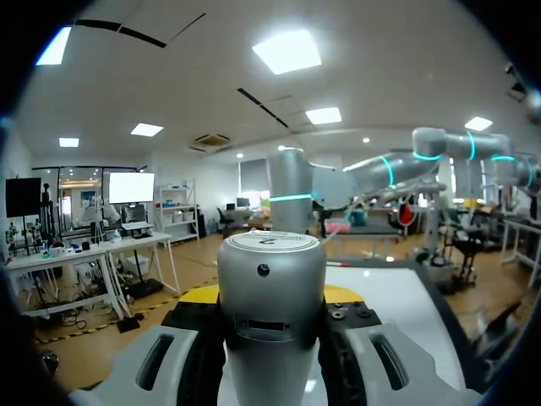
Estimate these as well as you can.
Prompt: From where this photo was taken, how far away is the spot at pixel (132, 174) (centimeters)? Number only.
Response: 155.8

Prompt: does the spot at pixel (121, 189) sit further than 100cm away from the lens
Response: Yes

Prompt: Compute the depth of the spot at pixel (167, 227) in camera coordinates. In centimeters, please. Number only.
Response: 407.4

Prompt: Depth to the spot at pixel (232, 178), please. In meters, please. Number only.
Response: 6.004

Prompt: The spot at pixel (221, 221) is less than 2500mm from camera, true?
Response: No

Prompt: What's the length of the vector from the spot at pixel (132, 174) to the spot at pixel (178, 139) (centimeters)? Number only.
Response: 246.9

